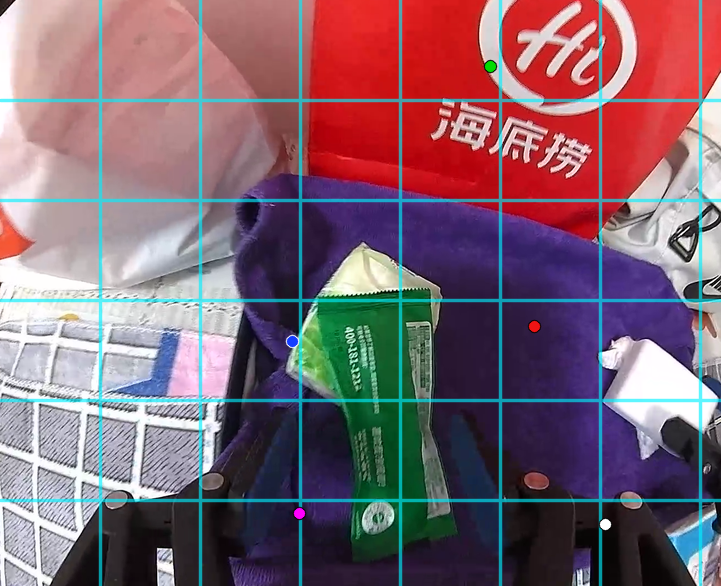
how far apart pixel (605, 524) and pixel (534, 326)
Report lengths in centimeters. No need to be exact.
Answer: 16 centimetres
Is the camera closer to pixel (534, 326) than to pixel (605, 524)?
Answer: No
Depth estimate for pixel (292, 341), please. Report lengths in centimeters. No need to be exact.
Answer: 16 centimetres
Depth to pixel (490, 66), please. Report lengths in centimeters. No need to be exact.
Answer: 13 centimetres
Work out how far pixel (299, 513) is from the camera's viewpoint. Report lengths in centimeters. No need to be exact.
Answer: 13 centimetres
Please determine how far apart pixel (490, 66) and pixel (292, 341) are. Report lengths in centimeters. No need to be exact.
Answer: 16 centimetres
